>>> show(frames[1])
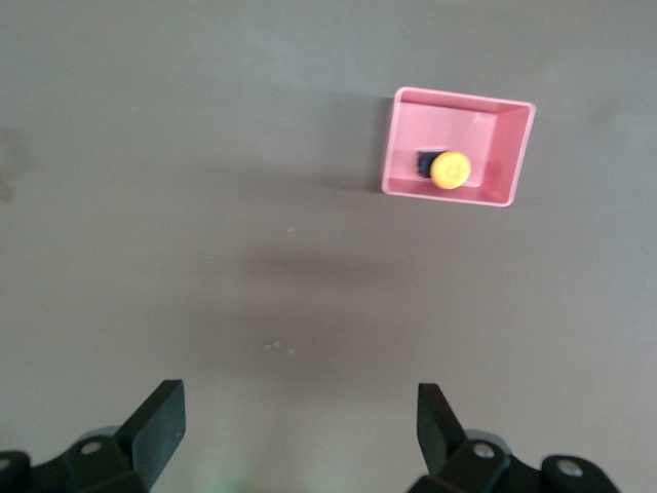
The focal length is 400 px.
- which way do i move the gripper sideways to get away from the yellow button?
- left
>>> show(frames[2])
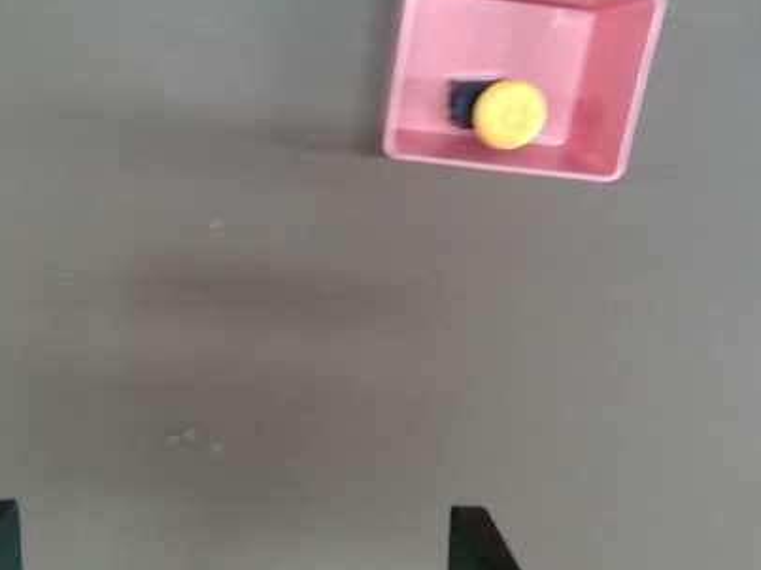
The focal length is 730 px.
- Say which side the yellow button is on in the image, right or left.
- right
